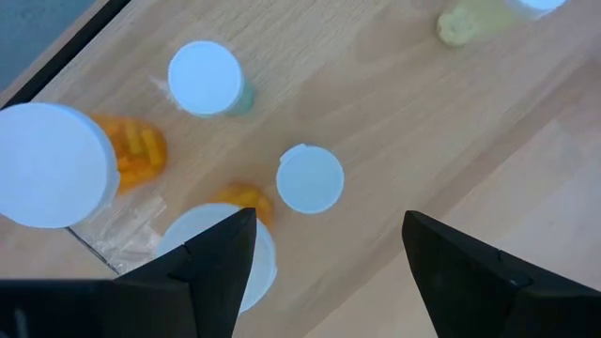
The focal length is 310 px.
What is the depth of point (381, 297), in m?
0.244
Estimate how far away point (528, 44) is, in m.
0.174
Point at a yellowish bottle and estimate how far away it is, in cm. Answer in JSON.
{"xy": [476, 19], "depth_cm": 17.0}
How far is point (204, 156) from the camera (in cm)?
17.4
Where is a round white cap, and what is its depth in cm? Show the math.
Location: (59, 174)
Edges: (59, 105), (59, 227)
Span in pixels = 227 − 105 = 122 px
True span ≈ 4.3 cm
Depth = focal length × true span ÷ span in pixels = 310 × 4.3 ÷ 122 = 10.9 cm
